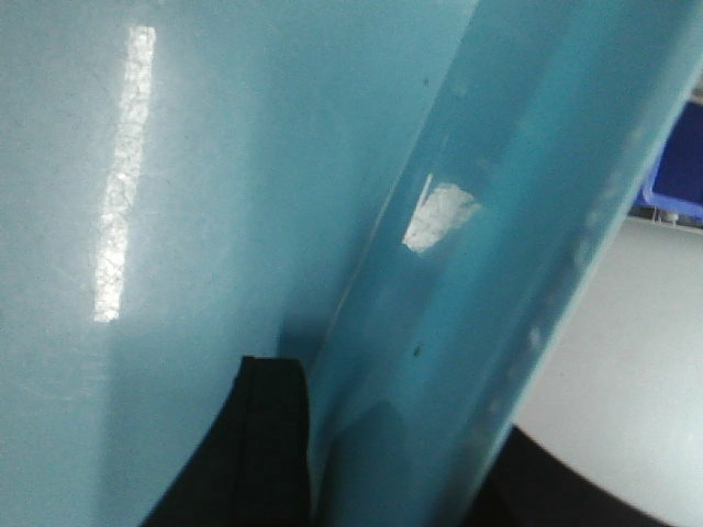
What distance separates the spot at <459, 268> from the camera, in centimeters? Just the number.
8.7

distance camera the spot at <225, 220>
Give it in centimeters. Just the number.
12.0

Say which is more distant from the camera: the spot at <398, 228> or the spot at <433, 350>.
spot at <398, 228>

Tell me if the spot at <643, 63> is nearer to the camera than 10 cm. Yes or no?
yes

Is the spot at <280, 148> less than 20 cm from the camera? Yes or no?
yes

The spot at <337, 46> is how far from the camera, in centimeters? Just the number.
11.3

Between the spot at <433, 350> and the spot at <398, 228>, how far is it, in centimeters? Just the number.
4.0

